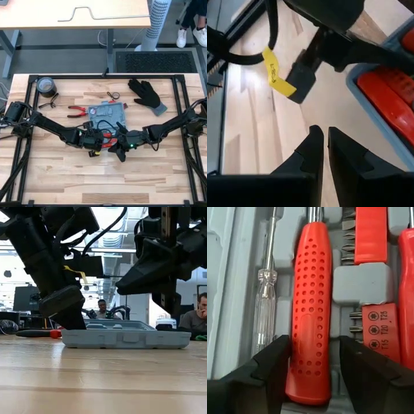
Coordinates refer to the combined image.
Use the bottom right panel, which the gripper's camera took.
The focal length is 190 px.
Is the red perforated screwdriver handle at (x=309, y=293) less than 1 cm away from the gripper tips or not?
Nope.
